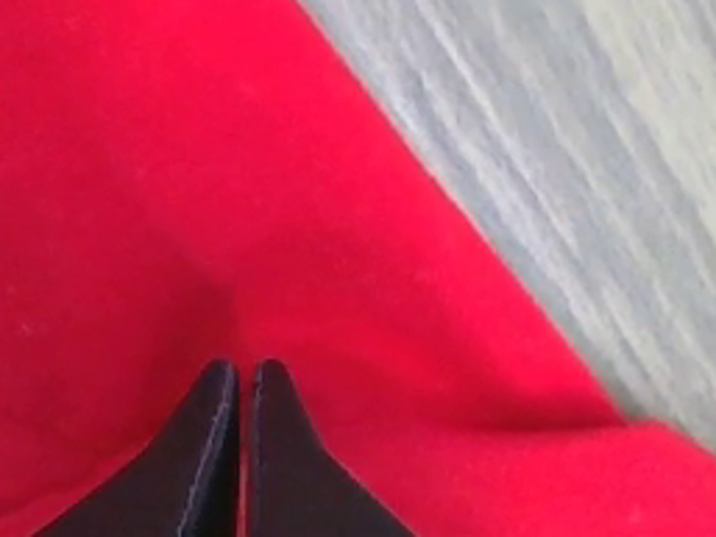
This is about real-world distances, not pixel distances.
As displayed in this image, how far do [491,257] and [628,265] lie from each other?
29mm

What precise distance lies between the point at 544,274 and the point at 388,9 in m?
0.050

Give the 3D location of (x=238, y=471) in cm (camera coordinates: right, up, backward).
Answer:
(-1.2, -1.9, -10.4)

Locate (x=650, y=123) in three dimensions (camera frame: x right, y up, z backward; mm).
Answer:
(48, 24, -182)

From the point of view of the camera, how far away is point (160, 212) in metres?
0.148

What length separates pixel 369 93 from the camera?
16.5 centimetres

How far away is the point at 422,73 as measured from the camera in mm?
167

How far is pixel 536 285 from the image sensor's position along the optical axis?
181 mm

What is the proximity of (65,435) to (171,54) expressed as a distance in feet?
0.180

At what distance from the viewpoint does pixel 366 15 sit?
162mm

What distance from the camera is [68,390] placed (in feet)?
0.491

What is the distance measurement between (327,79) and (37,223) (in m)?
0.045

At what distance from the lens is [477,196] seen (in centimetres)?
17.4

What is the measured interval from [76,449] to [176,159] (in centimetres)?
4.3

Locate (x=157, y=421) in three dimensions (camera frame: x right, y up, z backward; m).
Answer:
(-0.029, -0.022, -0.156)

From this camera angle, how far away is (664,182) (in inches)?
7.29

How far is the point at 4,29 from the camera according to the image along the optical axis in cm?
13.8
